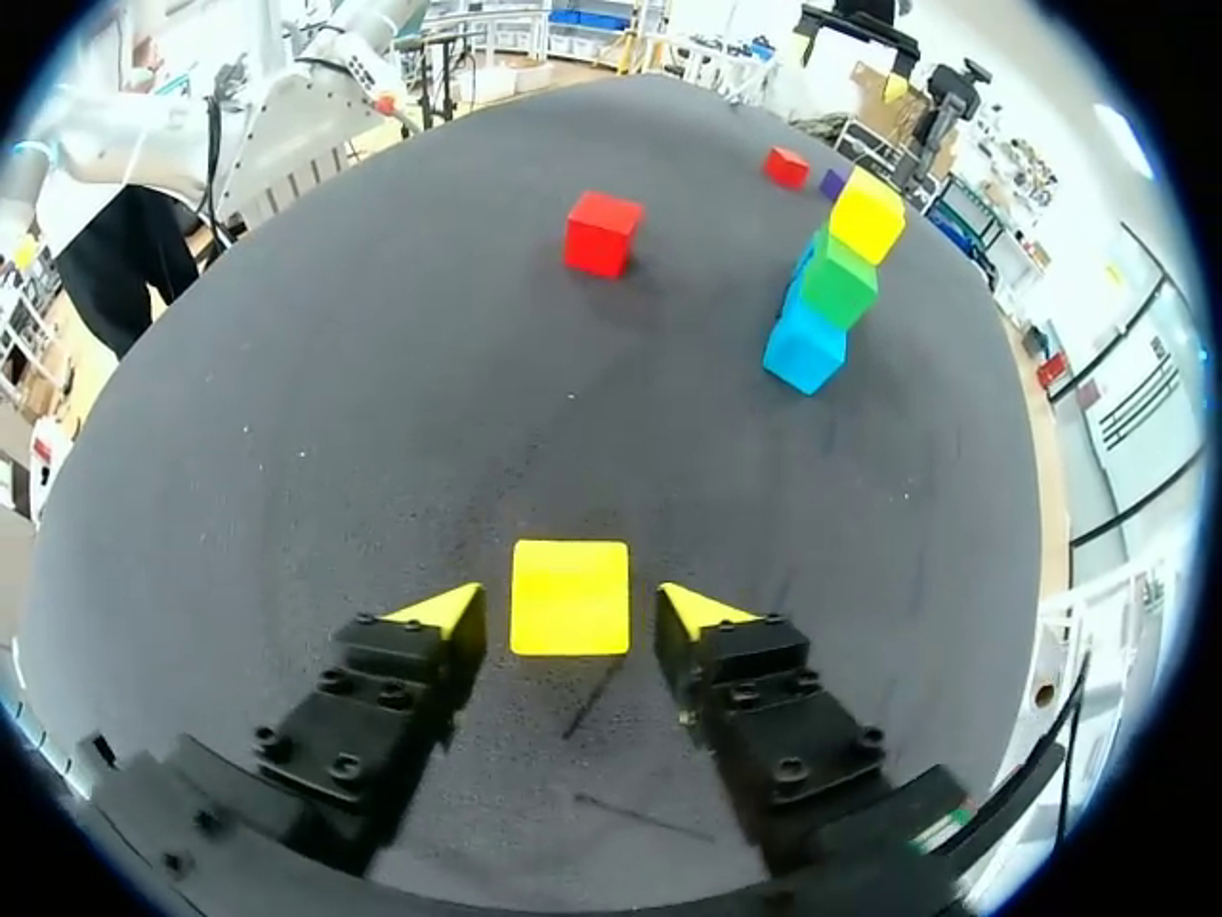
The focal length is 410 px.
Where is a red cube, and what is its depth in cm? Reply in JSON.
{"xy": [604, 220], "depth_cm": 16.5}
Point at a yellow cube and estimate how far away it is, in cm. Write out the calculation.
Location: (569, 583)
Edges: (512, 598), (629, 598)
Size in the image = 629 - 512 = 117 px
Actual size ≈ 2.9 cm
Depth = focal length · actual size / size in the image = 410 · 2.9 / 117 = 10.2 cm
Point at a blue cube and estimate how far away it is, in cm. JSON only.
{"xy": [808, 348], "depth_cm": 15.7}
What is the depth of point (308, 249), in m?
0.18
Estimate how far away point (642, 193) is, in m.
0.23
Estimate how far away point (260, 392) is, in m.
0.14
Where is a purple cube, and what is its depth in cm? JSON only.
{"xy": [833, 182], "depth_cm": 29.5}
